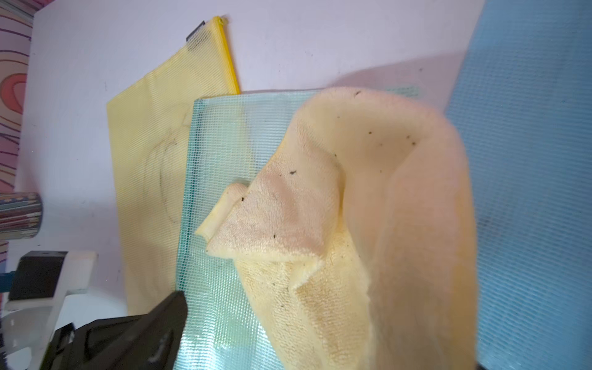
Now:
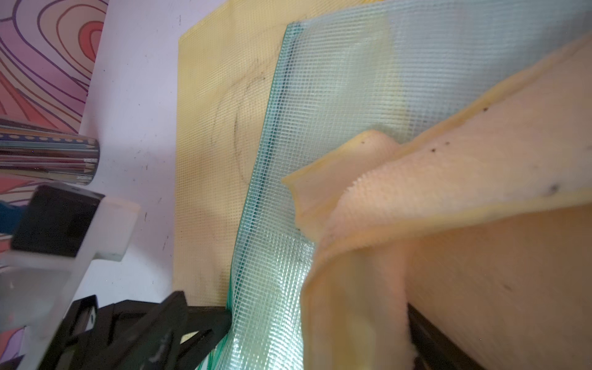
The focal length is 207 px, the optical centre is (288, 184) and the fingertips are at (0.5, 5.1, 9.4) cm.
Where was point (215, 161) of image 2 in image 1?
[149, 206]
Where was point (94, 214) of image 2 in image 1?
[62, 266]
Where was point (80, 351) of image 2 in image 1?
[65, 358]
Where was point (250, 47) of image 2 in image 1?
[164, 118]
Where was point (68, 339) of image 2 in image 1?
[56, 351]
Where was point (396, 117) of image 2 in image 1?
[252, 174]
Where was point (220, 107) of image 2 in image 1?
[147, 164]
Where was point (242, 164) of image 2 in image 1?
[168, 208]
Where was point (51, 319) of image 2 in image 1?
[42, 340]
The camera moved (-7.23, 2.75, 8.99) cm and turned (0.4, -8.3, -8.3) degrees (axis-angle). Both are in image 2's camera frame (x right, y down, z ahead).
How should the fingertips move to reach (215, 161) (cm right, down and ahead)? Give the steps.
Same point in image 1: (149, 206)
Lens distortion: small
With the camera's turn undone = (149, 206) rotated by (-0.4, 8.3, 8.3) degrees = (187, 189)
Shift in x = 187 - 215 = -28 px
Pixels from centre = 187 - 288 = -101 px
Depth = (focal length * move right - pixels from centre * move ahead) / shift = (207 * (-7.23) - (-101) * 8.99) / (-28) = (-1496.61 - (-907.99)) / (-28) = -588.62 / (-28) = 21.0 cm
Right of the camera = (x - centre x) * depth / focal length = (215 - 288) * 21.0 / 207 = -7.4 cm
Down from the camera = (y - centre y) * depth / focal length = (161 - 184) * 21.0 / 207 = -2.3 cm
From the fingertips = (right, down, depth) - fingertips = (-7.4, -2.3, 21.0) - (0.5, 5.1, 9.4) = (-7.9, -7.4, 11.6) cm
Between the fingers? no
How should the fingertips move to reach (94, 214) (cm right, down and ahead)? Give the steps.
Same point in image 1: (62, 266)
Lens distortion: small, but non-square pixels can throw off triangulation
Estimated depth: about 11.8 cm
Right of the camera = (x - centre x) * depth / focal length = (94 - 288) * 11.8 / 207 = -11.1 cm
Down from the camera = (y - centre y) * depth / focal length = (214 - 184) * 11.8 / 207 = 1.7 cm
From the fingertips = (right, down, depth) - fingertips = (-11.1, 1.7, 11.8) - (0.5, 5.1, 9.4) = (-11.6, -3.4, 2.4) cm
Between the fingers? no
